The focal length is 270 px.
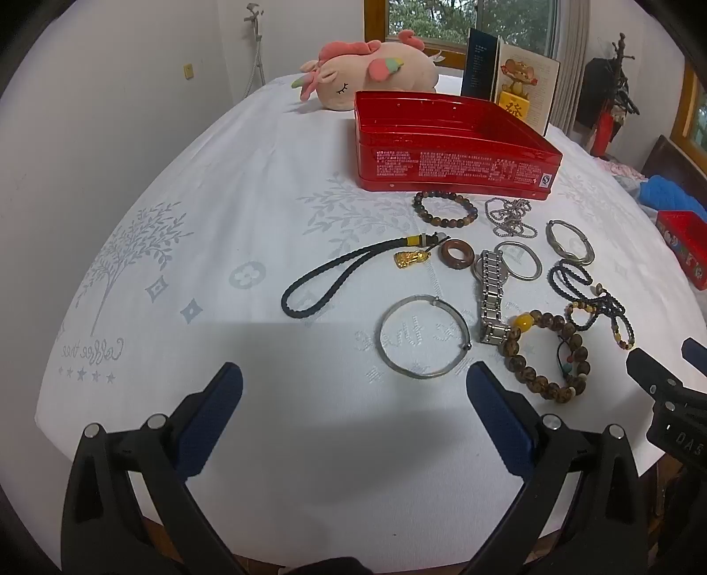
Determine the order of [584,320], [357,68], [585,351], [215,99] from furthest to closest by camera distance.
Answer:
[215,99] > [357,68] > [584,320] > [585,351]

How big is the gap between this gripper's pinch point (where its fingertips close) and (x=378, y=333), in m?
0.052

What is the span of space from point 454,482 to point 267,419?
0.117 m

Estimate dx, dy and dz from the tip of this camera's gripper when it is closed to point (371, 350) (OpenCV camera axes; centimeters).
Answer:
(1.1, 0.3, 4.2)

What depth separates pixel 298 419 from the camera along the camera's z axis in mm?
147

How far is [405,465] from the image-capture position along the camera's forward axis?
0.127 m

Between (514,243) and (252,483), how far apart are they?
0.937 feet

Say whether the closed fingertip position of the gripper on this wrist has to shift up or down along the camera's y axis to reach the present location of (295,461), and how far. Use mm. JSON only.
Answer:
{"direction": "down", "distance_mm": 63}

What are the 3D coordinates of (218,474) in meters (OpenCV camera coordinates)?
(-0.084, 0.113, 0.124)

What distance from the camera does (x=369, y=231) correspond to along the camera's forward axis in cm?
23.9

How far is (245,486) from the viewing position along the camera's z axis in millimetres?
121

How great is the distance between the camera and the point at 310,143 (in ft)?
1.213

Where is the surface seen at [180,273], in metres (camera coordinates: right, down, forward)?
(-0.170, -0.017, 0.225)

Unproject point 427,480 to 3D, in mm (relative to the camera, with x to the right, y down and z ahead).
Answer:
(41, 105, 121)

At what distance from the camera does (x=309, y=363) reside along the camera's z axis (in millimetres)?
169

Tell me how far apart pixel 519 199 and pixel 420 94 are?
254 millimetres

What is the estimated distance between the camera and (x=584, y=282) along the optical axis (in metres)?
0.192

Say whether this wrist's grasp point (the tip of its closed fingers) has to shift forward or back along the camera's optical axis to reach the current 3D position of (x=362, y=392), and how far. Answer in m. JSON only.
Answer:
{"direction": "forward", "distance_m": 0.025}

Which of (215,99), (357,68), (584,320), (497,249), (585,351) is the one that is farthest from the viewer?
(215,99)

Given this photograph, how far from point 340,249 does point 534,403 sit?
19.1 centimetres

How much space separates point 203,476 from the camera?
0.122m

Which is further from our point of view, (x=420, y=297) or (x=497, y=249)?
(x=497, y=249)

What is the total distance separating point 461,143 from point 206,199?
1.019 feet

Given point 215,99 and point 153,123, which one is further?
point 215,99

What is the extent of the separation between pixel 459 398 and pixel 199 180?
427mm

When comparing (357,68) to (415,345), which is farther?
(357,68)

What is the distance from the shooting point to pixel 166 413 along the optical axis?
0.146 m
